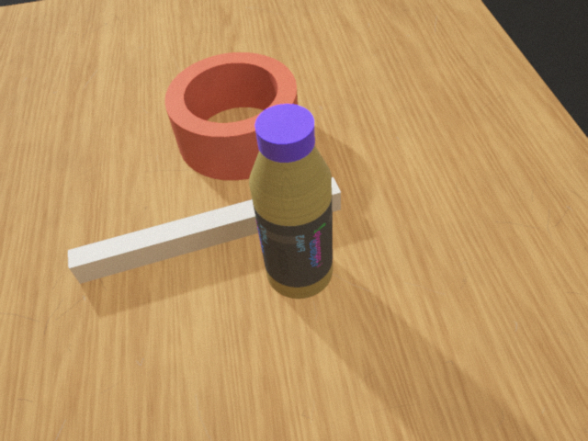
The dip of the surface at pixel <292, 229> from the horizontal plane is 90 deg.
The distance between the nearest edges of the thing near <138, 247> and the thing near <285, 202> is 0.7 inches.
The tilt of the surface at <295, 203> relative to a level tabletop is 69 deg.
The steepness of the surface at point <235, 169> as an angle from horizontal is 90 deg.
